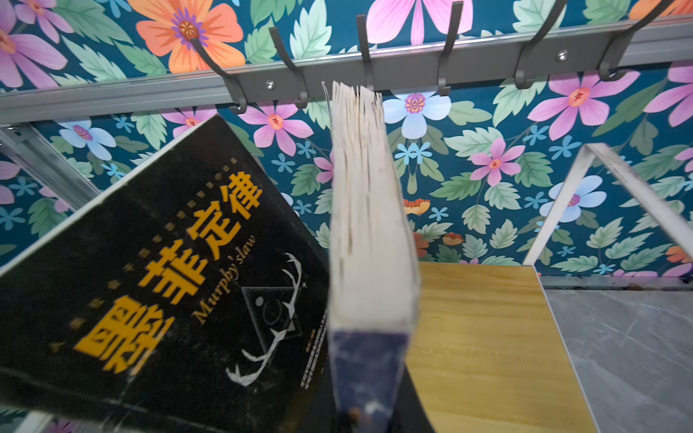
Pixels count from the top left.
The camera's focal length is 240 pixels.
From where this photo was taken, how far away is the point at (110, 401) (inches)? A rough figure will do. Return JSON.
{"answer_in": 4}
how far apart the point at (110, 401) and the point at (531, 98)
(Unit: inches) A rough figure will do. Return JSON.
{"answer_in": 16}
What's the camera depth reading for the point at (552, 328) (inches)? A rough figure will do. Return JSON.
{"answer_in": 9}
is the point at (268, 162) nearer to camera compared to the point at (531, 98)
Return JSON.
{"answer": false}
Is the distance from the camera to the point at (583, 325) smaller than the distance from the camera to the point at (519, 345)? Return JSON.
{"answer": false}
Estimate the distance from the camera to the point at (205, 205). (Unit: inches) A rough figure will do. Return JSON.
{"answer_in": 6}
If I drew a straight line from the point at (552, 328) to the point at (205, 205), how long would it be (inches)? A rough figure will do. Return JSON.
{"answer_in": 12}
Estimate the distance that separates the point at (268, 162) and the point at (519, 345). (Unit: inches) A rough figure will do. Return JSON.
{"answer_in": 15}
